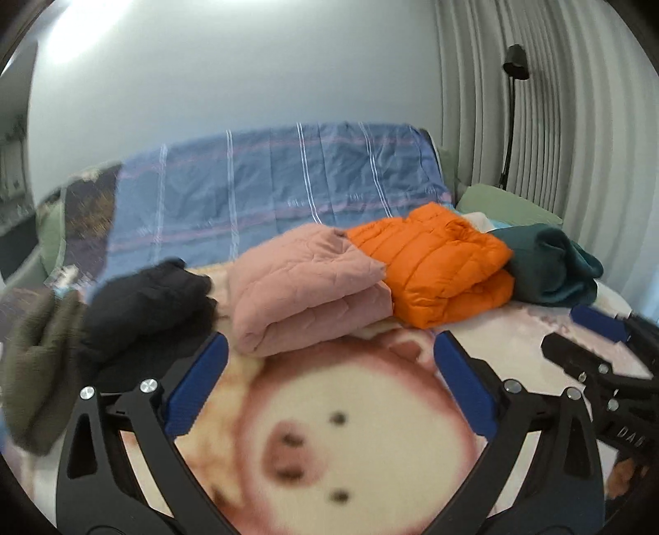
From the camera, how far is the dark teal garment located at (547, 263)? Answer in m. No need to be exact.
0.29 meters.
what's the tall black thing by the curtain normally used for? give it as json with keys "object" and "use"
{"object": "black floor lamp", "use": "lighting up a room"}
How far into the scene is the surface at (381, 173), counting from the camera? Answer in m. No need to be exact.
1.07 meters.
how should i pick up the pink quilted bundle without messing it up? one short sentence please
grip it gently through all the folded layers and lift slowly so it doesn't come unfolded.
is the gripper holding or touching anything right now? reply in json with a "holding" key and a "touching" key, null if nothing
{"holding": null, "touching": null}
